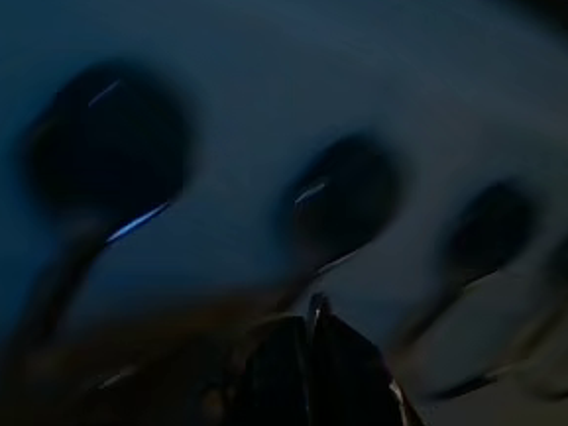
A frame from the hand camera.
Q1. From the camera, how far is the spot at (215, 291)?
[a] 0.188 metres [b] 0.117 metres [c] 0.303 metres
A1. [b]

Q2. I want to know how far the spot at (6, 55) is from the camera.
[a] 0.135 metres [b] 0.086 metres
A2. [b]

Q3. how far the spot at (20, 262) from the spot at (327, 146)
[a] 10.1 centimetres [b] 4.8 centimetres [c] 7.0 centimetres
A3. [b]

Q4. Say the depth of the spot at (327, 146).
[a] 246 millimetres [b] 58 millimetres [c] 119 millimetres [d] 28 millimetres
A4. [c]

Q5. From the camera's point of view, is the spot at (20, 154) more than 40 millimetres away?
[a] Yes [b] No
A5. [a]

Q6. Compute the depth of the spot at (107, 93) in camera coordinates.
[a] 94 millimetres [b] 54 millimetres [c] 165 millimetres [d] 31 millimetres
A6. [a]

